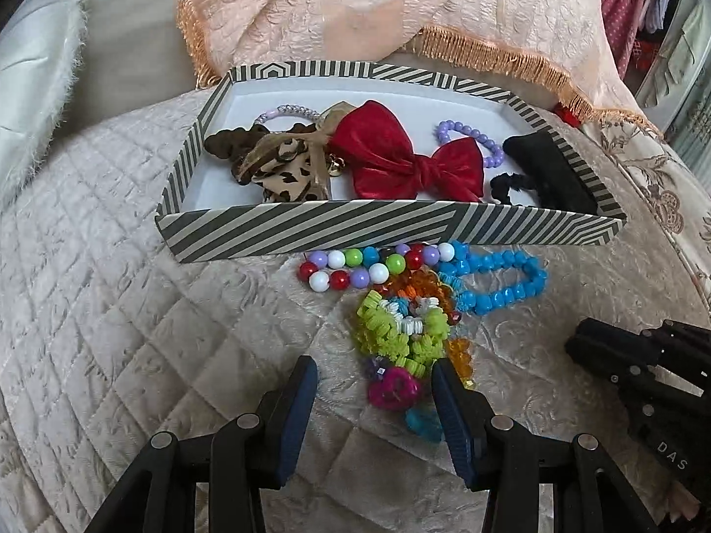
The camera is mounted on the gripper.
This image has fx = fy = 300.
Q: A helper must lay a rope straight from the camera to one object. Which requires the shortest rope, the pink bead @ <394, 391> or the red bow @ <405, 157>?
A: The pink bead
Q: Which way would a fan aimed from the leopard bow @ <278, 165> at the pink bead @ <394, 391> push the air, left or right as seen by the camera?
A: Right
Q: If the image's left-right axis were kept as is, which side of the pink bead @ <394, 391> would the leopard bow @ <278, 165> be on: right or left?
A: Left
